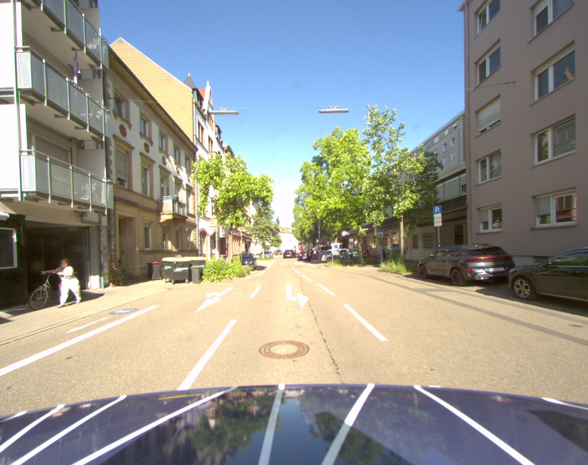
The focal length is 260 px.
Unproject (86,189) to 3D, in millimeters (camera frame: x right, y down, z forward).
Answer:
(-7250, -1467, 8983)

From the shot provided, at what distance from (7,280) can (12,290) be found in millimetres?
345

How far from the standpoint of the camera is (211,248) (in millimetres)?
28420

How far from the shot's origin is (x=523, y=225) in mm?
12726

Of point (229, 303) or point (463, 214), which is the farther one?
point (463, 214)

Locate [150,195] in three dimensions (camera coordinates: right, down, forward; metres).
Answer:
(-8.89, -2.22, 16.12)

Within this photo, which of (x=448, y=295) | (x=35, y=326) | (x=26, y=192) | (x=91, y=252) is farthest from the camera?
(x=91, y=252)

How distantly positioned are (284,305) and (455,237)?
76.9 feet

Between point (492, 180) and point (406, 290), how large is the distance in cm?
937

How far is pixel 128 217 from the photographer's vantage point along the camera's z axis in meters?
13.4

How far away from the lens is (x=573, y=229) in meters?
10.6

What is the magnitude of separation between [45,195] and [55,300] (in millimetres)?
3265

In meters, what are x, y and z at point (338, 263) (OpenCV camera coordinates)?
(4.04, 2.90, 24.43)

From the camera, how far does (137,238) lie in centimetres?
1405

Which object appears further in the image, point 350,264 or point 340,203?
point 350,264

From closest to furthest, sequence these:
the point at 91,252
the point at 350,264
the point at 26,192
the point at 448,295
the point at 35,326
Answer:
the point at 35,326, the point at 26,192, the point at 448,295, the point at 91,252, the point at 350,264

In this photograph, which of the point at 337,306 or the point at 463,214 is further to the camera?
the point at 463,214

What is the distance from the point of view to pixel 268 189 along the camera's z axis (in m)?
15.1

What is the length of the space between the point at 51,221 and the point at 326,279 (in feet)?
40.0

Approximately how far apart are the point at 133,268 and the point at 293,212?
52070 millimetres

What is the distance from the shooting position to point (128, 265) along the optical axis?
1377 centimetres

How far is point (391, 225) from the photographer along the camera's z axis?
28.0 metres

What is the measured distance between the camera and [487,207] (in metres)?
15.0
